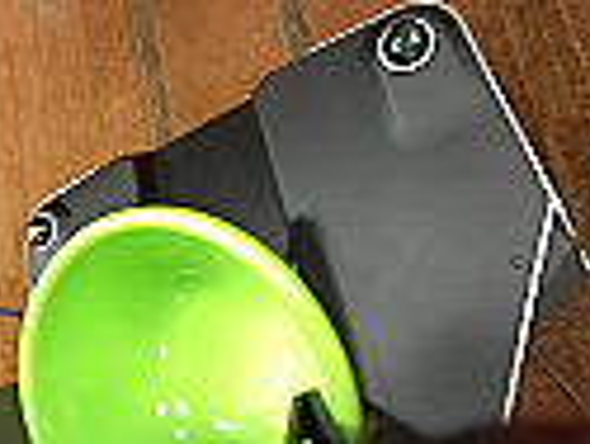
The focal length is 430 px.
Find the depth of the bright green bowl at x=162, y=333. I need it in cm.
about 16 cm
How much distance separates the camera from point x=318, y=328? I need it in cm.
about 11 cm
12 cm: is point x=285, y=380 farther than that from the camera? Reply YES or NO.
YES
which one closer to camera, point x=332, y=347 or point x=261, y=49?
point x=332, y=347
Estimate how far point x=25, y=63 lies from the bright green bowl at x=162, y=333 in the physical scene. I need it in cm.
about 118 cm
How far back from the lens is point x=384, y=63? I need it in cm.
about 45 cm
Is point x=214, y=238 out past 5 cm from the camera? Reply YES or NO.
YES
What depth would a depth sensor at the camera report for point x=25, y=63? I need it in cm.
about 104 cm
